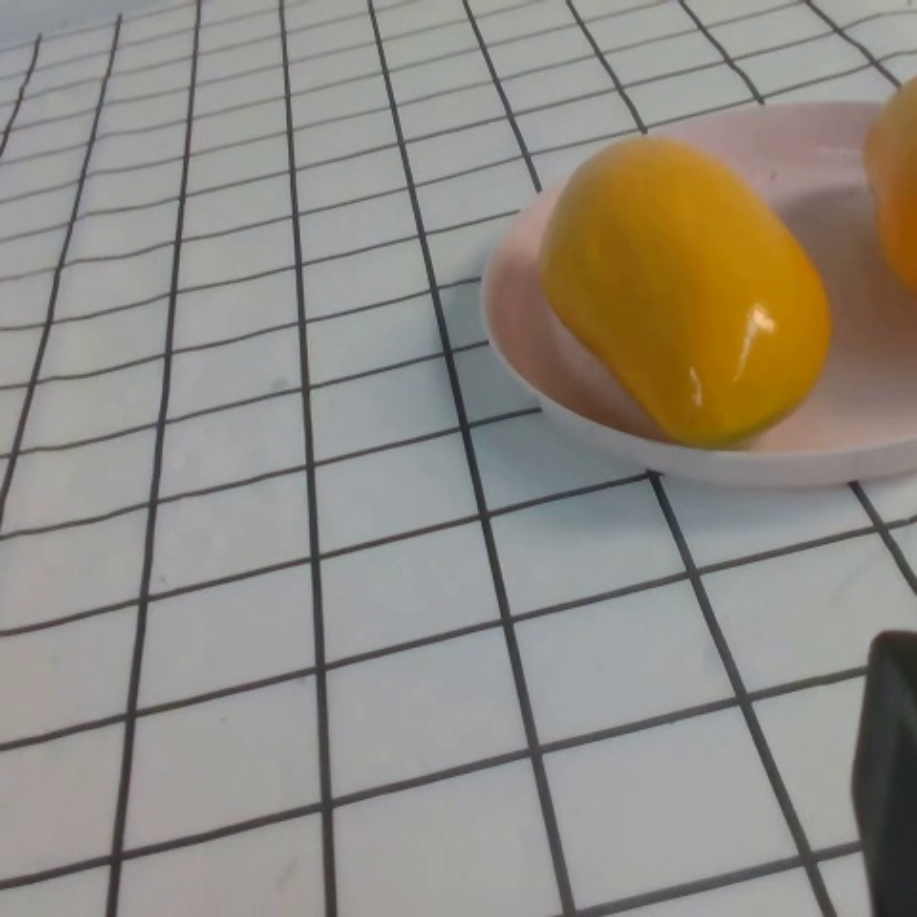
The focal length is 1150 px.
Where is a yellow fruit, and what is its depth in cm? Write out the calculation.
Position in the image: (675, 272)
Edges: (603, 364), (771, 208)
Span in pixels = sqrt((771 - 603)^2 + (364 - 208)^2) = 229 px
Physical span ≈ 6.1 cm
Distance from the camera = focal length * physical span / span in pixels = 1150 * 6.1 / 229 = 30.6 cm
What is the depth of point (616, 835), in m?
0.238
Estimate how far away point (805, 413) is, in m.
0.316
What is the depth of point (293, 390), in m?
0.375
